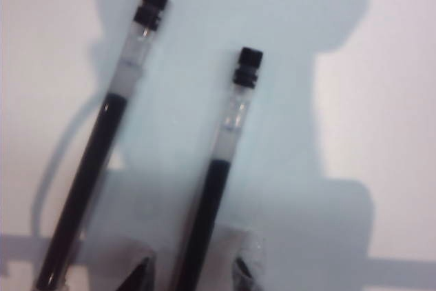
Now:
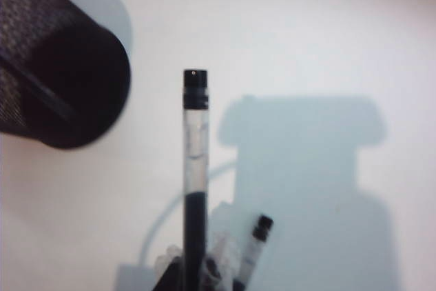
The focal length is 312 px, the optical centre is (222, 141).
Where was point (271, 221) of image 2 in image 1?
moved
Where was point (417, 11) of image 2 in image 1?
out of view
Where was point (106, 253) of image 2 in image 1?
out of view
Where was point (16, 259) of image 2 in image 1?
out of view
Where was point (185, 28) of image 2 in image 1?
out of view
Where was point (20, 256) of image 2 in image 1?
out of view
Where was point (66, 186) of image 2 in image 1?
out of view
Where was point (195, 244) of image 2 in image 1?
on the gripper
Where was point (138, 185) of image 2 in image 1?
out of view
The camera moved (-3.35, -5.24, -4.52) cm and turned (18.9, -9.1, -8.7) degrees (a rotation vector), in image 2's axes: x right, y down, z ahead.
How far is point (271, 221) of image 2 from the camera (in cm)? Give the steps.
In image 1: it moved, so can't triangulate
Estimated depth ≈ 15.9 cm
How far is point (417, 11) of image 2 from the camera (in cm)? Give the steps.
In image 1: out of view, so can't triangulate
Estimated depth ≈ 15.3 cm
